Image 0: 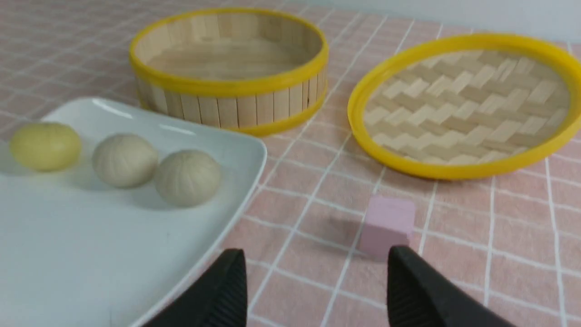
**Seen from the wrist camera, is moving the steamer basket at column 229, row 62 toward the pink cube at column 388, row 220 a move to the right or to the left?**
right

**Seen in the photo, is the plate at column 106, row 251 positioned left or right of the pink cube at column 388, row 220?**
left

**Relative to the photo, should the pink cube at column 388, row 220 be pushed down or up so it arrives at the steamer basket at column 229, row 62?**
up

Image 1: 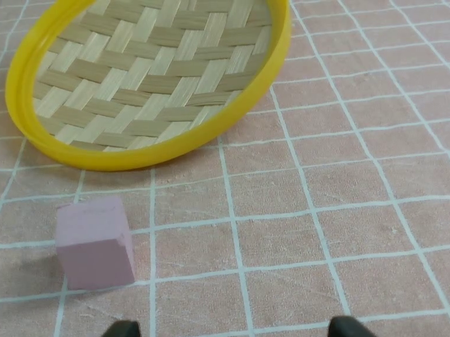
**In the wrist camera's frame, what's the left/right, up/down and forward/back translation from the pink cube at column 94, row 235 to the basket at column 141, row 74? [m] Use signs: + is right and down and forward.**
(+0.004, -0.125, +0.155)

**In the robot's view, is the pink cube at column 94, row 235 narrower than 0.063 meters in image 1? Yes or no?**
Yes

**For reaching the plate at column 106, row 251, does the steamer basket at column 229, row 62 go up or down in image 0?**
down

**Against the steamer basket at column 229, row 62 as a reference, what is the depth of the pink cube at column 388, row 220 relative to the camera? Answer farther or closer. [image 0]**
closer

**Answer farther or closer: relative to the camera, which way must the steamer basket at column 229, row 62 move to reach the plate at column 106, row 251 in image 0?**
closer

